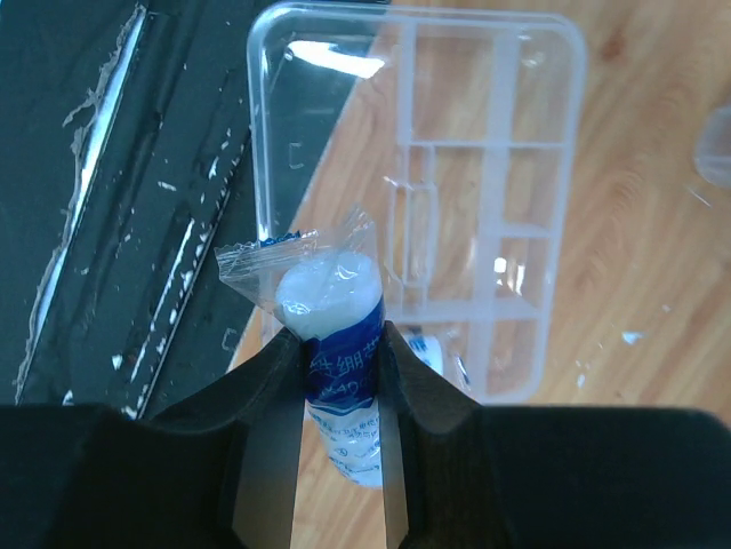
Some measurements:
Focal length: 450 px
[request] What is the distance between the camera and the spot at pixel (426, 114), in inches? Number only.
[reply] 9.1
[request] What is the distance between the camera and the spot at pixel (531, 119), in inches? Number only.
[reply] 9.4
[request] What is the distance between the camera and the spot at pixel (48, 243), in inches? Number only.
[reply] 8.8
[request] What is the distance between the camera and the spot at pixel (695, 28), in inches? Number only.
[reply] 9.2
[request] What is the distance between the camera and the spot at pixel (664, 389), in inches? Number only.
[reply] 11.8
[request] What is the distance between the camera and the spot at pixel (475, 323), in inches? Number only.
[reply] 10.6
